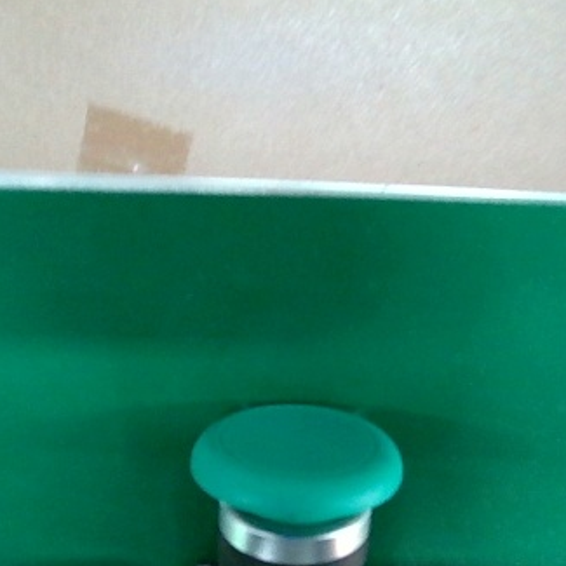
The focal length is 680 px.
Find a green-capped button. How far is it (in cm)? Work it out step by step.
Position in the image: (284, 464)
Opposite edges: (192, 464), (401, 464)
Size in the image = 401 - 192 = 209 px
True size ≈ 3.9 cm
Depth = focal length * true size / size in the image = 680 * 3.9 / 209 = 12.7 cm
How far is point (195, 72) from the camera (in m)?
0.181
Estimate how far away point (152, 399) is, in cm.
13.6
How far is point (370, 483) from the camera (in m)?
0.121
